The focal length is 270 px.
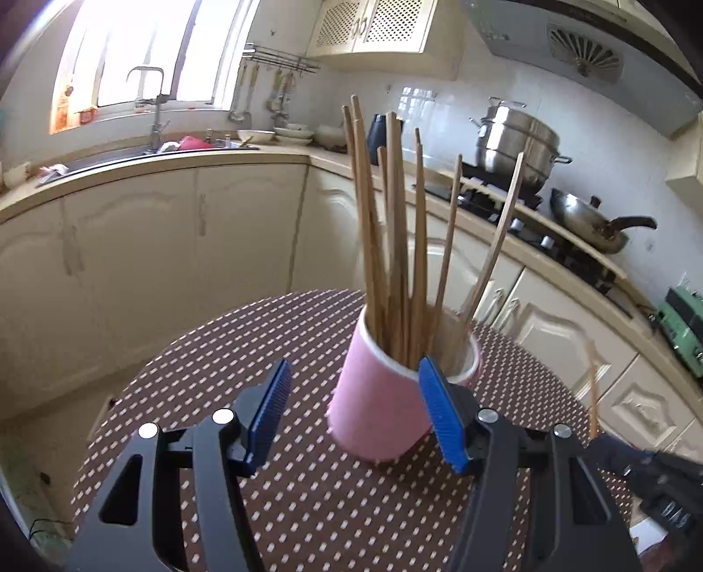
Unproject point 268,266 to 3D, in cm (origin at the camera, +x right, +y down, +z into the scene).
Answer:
(-35.3, -11.6, 108.1)

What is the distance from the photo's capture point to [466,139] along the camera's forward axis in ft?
3.38

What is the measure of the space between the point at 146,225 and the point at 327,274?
691 mm

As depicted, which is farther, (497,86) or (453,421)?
(497,86)

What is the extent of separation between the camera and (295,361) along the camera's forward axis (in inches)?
10.18

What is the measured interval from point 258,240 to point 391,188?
2.950ft

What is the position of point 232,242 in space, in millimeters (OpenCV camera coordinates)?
(-430, -186, 884)

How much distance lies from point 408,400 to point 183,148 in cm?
105.2

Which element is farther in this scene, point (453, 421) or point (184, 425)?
point (184, 425)

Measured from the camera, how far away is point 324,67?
1.18 m

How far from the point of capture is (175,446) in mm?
60

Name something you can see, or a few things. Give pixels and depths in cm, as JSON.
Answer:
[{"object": "cup", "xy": [374, 405], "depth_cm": 14.9}]

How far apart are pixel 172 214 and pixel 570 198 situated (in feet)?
3.85

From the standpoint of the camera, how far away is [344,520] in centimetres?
14.2

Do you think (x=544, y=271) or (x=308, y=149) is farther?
(x=308, y=149)

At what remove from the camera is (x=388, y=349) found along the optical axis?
0.599 ft

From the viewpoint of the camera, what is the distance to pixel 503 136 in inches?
24.76

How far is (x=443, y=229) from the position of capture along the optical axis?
2.229ft
